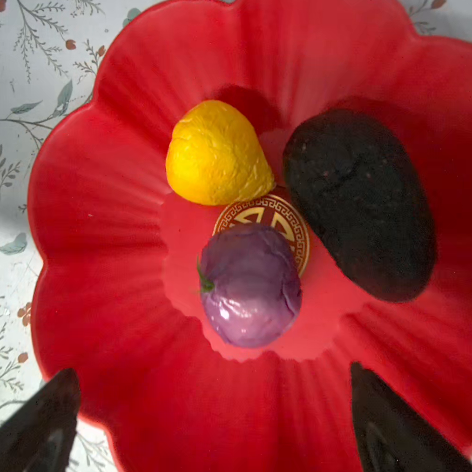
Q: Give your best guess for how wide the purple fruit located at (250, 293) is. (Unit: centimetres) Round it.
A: Somewhere near 5 centimetres.
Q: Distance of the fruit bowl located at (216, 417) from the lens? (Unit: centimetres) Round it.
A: I'd say 18 centimetres.
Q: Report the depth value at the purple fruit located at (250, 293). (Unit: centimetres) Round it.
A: 14 centimetres from the camera.
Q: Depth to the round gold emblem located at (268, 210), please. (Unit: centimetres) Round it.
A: Depth: 19 centimetres.
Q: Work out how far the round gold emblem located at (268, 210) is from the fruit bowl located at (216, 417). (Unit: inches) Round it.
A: I get 5 inches.
